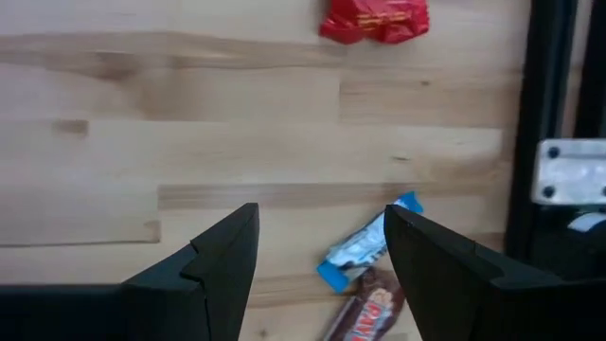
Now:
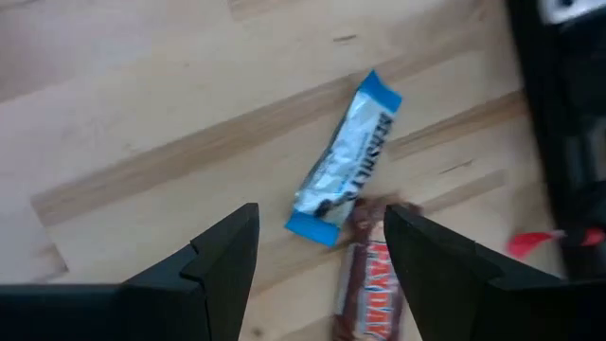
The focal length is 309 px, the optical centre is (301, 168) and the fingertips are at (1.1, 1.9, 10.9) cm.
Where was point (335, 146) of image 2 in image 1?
[370, 227]
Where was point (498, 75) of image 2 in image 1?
[490, 218]
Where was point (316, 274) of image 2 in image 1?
[320, 307]
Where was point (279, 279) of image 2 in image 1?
[291, 302]
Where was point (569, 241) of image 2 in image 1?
out of view
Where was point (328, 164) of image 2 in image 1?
[360, 237]
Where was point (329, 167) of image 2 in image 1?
[360, 240]
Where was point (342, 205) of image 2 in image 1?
[359, 268]
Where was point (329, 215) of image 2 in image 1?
[348, 271]
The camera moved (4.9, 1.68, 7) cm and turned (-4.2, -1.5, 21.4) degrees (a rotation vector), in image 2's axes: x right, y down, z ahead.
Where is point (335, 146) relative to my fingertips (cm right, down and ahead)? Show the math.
Same point in image 1: (370, 227)
Lens distortion: small
With the camera's turn undone = (370, 227) rotated by (4.2, 1.5, -21.4) degrees = (390, 174)
Shift in x = 390 − 335 = 55 px
Pixels from centre = 390 − 301 = 89 px
Depth = (focal length × move right − pixels from centre × move ahead) ÷ shift = (309 × 4.9 − 89 × 7) ÷ 55 = (1514.1 − 623) ÷ 55 = 891.1 ÷ 55 = 16.2 cm
Right of the camera = (x − centre x) × depth ÷ focal length = (335 − 301) × 16.2 ÷ 309 = 1.8 cm
Down from the camera = (y − centre y) × depth ÷ focal length = (146 − 168) × 16.2 ÷ 309 = -1.2 cm
Offset = (right, down, depth) − fingertips = (1.8, -1.2, 16.2) − (1.1, 1.9, 10.9) = (0.7, -3.1, 5.3) cm
Would closing now pinch that exact spot? no
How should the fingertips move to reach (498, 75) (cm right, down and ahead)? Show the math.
Same point in image 1: (490, 218)
Lens distortion: small
With the camera's turn undone = (490, 218) rotated by (4.2, 1.5, -21.4) degrees = (502, 121)
Shift in y = 121 − 75 = 46 px
Pixels from centre = 121 − 168 = -47 px
Depth = (focal length × move down − pixels from centre × move ahead) ÷ shift = (309 × 1.68 − (-47) × 7) ÷ 46 = (519.12 − (-329)) ÷ 46 = 848.12 ÷ 46 = 18.4 cm
Right of the camera ≈ 11.9 cm
Down from the camera ≈ -5.6 cm
Offset = (right, down, depth) − fingertips = (11.9, -5.6, 18.4) − (1.1, 1.9, 10.9) = (10.8, -7.5, 7.5) cm
Would closing now pinch that exact spot? no
